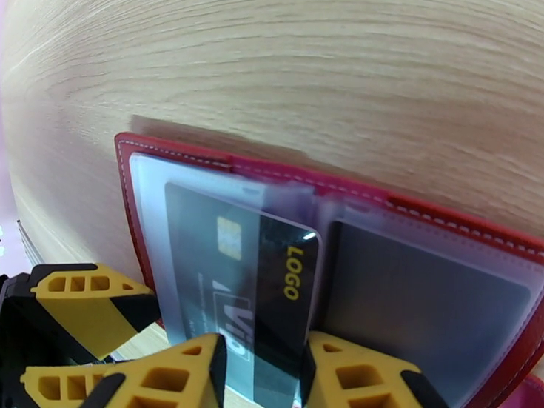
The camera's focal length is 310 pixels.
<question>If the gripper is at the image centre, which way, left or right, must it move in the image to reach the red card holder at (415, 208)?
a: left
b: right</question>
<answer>b: right</answer>
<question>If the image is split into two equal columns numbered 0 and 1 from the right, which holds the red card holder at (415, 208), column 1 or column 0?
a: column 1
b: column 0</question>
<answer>b: column 0</answer>
